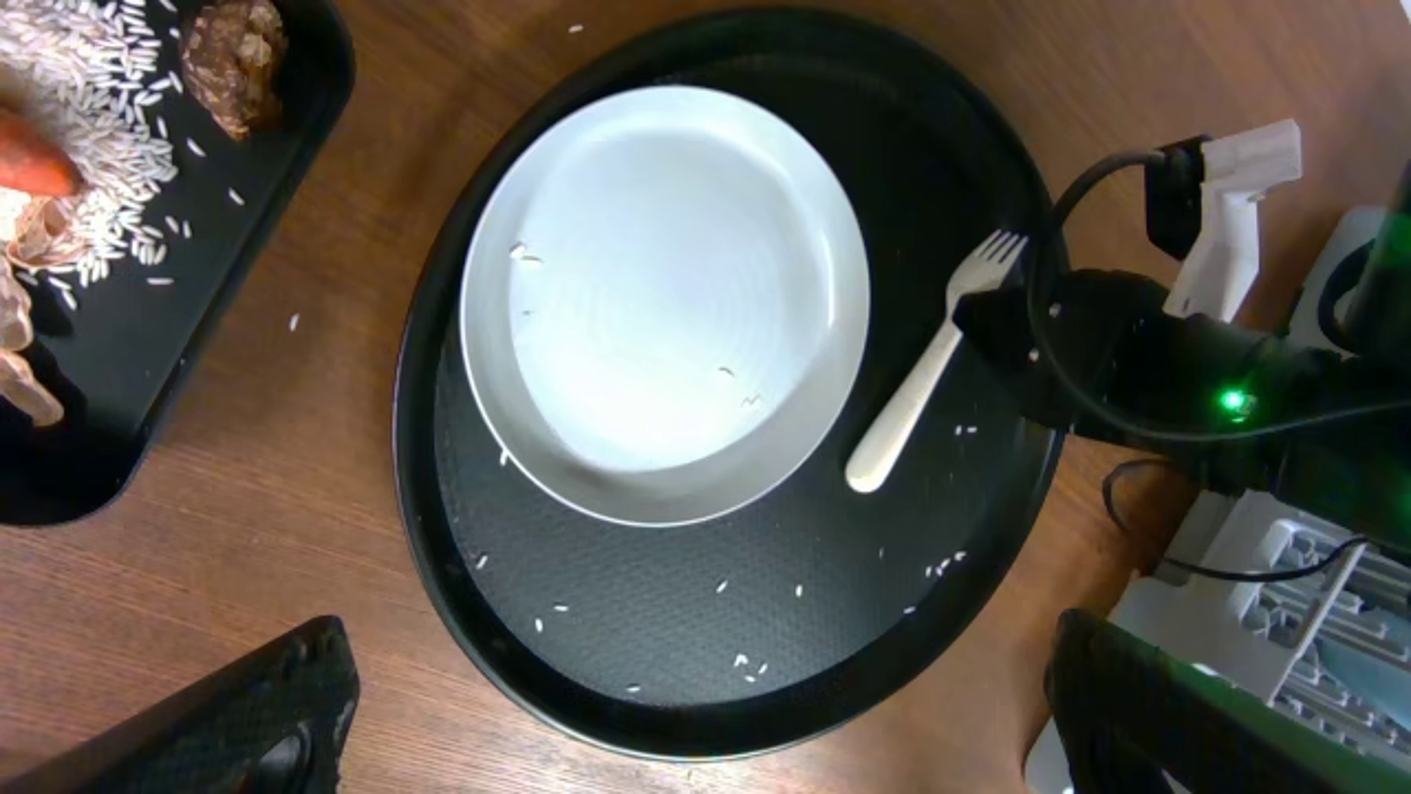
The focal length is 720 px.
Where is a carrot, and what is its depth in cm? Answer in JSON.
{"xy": [36, 166], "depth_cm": 21.8}
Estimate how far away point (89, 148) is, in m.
0.229
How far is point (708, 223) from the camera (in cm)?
31.7
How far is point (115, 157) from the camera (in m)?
0.232
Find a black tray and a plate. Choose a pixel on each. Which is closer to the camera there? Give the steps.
Black tray: pixel (115, 351), depth: about 24.5 cm
Plate: pixel (664, 287), depth: about 31.9 cm
Comparison: 24.5 < 31.9
Closer to the camera: black tray
